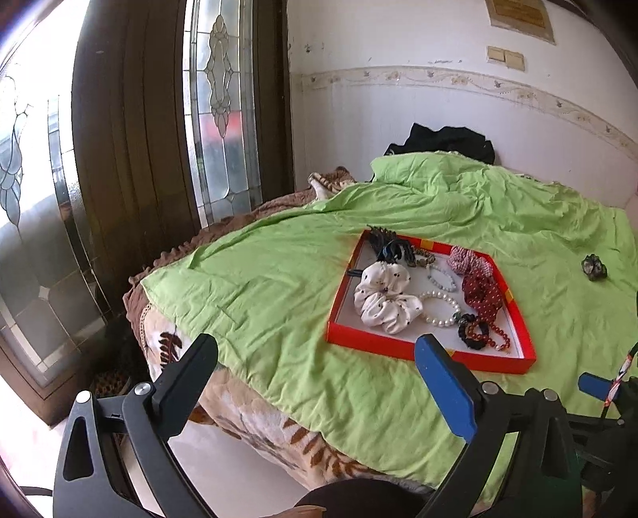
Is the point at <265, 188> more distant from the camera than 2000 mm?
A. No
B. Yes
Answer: A
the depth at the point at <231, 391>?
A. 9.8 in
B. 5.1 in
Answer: A
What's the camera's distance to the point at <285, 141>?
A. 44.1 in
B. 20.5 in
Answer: A
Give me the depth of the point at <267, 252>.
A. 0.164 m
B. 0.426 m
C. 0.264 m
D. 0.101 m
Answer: B
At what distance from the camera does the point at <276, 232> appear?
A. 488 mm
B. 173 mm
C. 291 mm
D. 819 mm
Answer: A
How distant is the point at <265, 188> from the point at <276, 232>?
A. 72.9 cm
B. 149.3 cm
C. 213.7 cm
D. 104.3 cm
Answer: A
